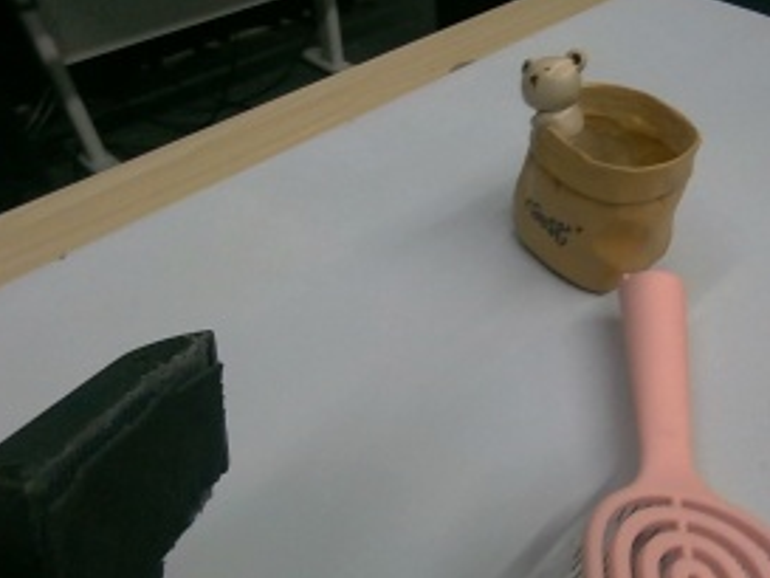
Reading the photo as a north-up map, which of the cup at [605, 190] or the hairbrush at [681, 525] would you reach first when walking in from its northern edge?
the cup

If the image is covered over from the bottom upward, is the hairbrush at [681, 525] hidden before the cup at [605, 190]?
yes

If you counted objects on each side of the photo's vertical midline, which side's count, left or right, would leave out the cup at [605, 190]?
left

